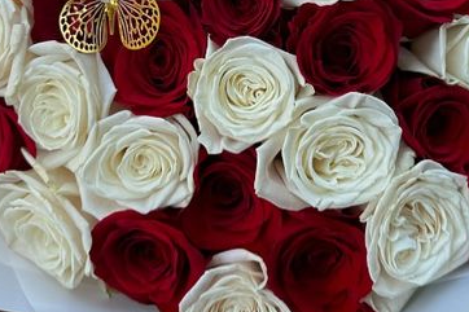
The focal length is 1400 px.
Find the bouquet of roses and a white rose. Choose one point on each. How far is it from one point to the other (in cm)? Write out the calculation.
Bouquet of roses: pixel (261, 17), depth: about 70.4 cm
White rose: pixel (419, 229), depth: about 70.8 cm
Gap across the image: about 13.4 cm
Depth gap = 70.8 - 70.4 = 0.4 cm
Distance = sqrt(gap across the image^2 + depth gap^2) = sqrt(13.4^2 + 0.4^2) = 13.4 cm
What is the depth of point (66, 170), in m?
0.731
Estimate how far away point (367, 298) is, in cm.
71.8
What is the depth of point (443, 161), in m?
0.717
